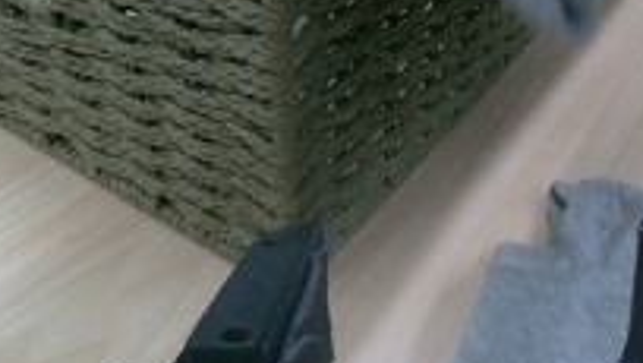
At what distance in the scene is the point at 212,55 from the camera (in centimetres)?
18.2

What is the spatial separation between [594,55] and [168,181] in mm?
223

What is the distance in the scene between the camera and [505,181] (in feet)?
0.88

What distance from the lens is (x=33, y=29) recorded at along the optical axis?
231 millimetres

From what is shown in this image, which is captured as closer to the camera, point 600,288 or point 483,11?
point 600,288

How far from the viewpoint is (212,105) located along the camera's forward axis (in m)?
0.19

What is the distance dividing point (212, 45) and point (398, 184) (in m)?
0.11

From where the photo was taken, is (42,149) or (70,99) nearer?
(70,99)

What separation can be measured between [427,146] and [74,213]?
13.2 centimetres

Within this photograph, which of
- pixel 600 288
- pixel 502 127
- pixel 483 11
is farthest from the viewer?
pixel 502 127

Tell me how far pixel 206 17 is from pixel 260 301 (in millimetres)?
109

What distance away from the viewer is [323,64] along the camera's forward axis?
18.3cm

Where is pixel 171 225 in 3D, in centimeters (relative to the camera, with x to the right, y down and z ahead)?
(-5.2, 1.6, 25.0)

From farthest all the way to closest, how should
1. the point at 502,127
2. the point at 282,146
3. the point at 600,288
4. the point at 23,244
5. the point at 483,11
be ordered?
the point at 502,127
the point at 483,11
the point at 23,244
the point at 600,288
the point at 282,146

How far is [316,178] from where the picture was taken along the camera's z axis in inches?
8.09

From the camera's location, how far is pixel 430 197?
0.859 feet

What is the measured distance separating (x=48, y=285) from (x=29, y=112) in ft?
0.23

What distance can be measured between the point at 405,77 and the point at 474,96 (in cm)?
7.8

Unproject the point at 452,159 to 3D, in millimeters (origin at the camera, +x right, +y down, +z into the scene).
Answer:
(54, -9, 277)

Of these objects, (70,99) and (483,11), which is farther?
(483,11)

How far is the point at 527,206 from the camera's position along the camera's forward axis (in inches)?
10.20

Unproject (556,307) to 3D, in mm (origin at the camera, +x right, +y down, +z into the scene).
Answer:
(77, 42, 215)

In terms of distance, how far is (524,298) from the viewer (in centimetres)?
21.6
